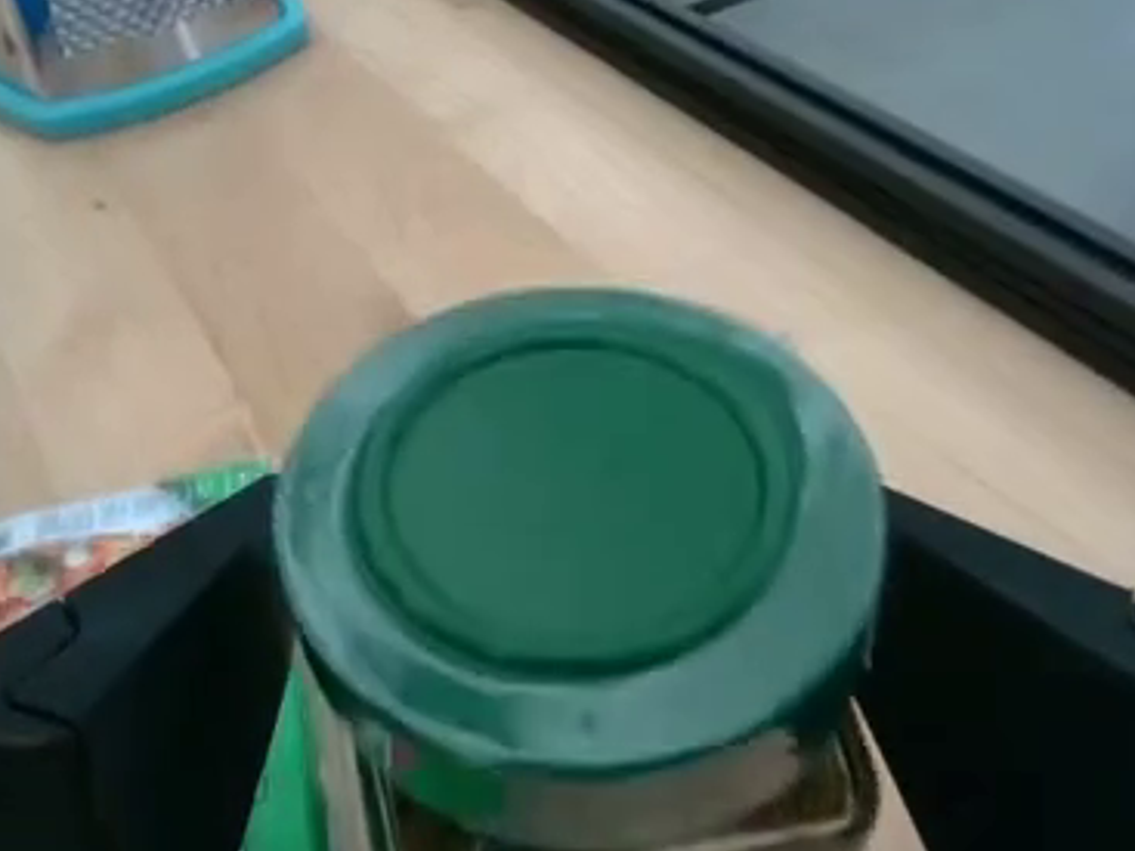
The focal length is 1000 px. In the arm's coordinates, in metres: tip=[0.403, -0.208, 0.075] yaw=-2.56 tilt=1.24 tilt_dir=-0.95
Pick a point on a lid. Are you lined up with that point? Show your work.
Lid: at (579, 536)
Going straight down, the gripper lands at: (578, 826)
Error right in the image ≈ 0.001 m
Error up in the image ≈ -0.027 m, after correcting for the viewing angle (in raw pixels, the point is above the landing spot)
Image right, in the arm's axes = (cos(yaw), sin(yaw)) = (cos(-2.56), sin(-2.56)) = (-0.836, -0.549)
Image up, in the arm's axes = (-sin(yaw), cos(yaw)) = (0.549, -0.836)
Move = error right × image right + error up × image up = 0.001 × (-0.836, -0.549) + (-0.027) × (0.549, -0.836) = (-0.016, 0.022) m
Goal = tip + move = (0.403, -0.208) + (-0.016, 0.022) = (0.387, -0.186) m
Length of the move = √((-0.016)² + 0.022²) = 0.027 m
Lined up (within 0.02 m)? 0.027 ≥ 0.02, so no
